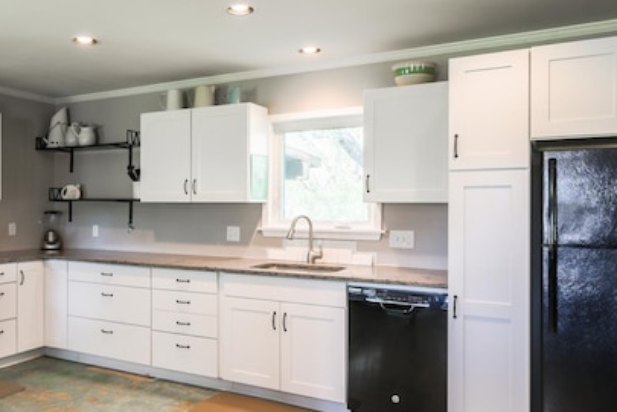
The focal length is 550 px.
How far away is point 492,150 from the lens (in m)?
2.95

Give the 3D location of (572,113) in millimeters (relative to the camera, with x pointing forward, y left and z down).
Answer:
(2836, -1253, -446)

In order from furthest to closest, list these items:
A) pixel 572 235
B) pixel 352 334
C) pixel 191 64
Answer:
pixel 191 64 > pixel 352 334 > pixel 572 235

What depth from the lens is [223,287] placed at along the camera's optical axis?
12.3 feet

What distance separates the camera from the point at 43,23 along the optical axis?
9.98 feet

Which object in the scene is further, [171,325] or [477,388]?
[171,325]

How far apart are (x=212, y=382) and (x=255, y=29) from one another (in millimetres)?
2414

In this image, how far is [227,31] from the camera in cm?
331

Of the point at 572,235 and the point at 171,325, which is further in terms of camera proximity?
the point at 171,325

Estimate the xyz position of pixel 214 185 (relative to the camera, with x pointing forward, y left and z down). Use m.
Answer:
(4.14, 0.72, -0.16)

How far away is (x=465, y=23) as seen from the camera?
330cm

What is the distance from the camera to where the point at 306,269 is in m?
3.90

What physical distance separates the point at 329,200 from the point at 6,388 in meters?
2.67

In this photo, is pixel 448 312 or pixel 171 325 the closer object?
pixel 448 312

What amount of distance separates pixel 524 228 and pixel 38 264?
142 inches

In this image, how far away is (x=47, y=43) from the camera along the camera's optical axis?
3.41 metres

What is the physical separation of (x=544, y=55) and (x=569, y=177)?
0.61 metres

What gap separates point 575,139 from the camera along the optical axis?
9.46 feet

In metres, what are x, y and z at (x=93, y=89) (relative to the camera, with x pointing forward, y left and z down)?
(4.82, 1.96, -1.07)

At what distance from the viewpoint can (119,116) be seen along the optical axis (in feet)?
16.0

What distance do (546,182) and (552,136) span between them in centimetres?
24

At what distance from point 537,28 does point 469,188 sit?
1.17 metres

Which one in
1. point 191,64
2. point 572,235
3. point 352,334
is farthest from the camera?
point 191,64
